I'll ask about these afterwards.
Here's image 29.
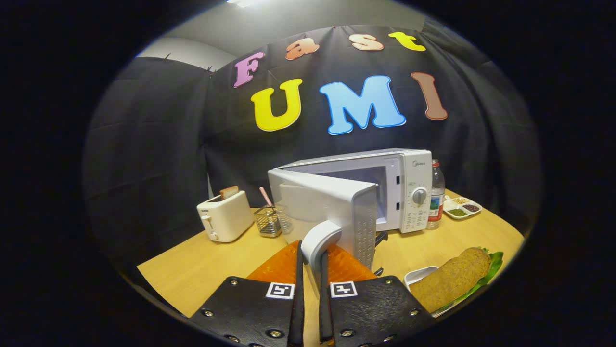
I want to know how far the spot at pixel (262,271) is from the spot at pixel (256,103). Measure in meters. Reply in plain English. approx 0.887 meters
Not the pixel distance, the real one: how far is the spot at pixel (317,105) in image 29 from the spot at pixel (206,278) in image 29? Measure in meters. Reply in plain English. About 0.825 meters, straight-line.
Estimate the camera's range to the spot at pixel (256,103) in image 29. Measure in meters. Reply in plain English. Roughly 0.729 meters.
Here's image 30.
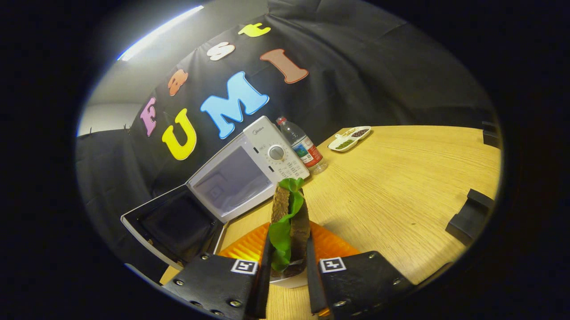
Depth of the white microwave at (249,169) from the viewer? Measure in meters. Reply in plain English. I'd say 0.448 meters.
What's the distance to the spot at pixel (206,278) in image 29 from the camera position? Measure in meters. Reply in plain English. I'd say 0.240 meters.
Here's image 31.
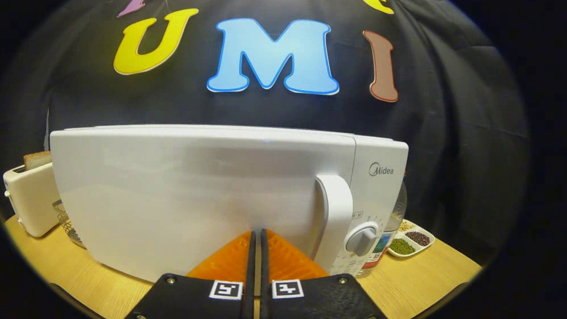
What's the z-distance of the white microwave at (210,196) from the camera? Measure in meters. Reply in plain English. Its depth is about 0.119 meters.
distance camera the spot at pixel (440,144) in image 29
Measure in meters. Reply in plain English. Roughly 0.518 meters.
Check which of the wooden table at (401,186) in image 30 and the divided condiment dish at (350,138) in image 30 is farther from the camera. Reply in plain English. The divided condiment dish lies farther out.
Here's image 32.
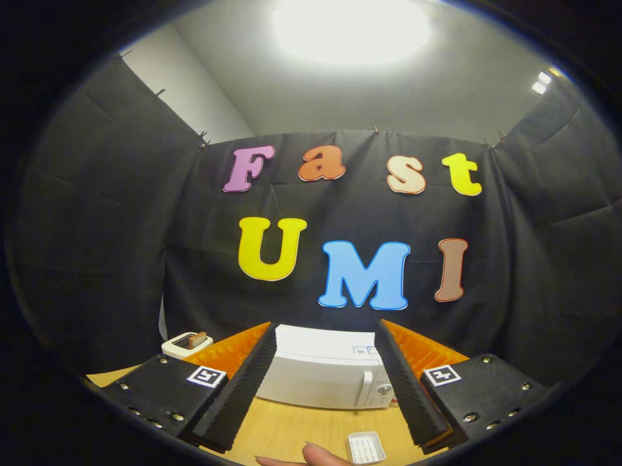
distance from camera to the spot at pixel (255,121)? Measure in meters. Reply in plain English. Approximately 2.280 meters.
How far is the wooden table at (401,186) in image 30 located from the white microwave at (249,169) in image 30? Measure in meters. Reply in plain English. roughly 0.404 meters
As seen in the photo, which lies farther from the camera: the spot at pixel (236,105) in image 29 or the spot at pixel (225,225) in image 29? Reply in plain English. The spot at pixel (236,105) in image 29, it's more distant.
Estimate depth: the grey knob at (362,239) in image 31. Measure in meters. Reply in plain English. Approximately 0.156 meters.
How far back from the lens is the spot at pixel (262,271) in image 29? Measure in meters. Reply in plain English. The depth is 0.084 meters.
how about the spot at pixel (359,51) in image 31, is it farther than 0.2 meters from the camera Yep
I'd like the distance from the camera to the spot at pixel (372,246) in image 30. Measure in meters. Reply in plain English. It's about 0.125 meters away.
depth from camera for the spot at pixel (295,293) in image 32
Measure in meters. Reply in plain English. The spot at pixel (295,293) in image 32 sits about 0.796 meters away.
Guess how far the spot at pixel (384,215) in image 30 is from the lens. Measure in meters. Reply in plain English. Roughly 0.156 meters from the viewpoint.
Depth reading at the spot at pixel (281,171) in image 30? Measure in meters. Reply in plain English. It's about 0.412 meters away.
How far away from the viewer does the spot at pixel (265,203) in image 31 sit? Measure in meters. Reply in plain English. I'd estimate 0.128 meters.
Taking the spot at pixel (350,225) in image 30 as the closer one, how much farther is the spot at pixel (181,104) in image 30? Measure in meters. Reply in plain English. Looks like 0.481 meters.
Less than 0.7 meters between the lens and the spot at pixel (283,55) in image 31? Yep
